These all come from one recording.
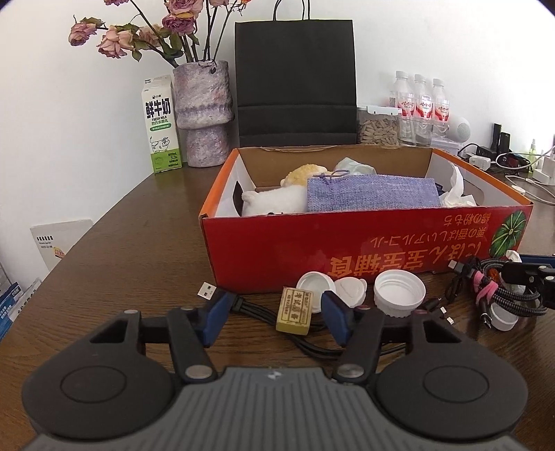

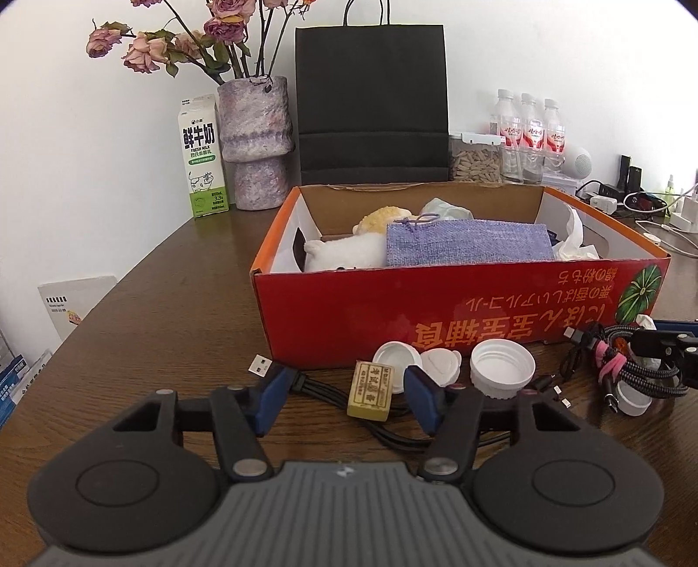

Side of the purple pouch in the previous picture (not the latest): right.
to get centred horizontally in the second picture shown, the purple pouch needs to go left.
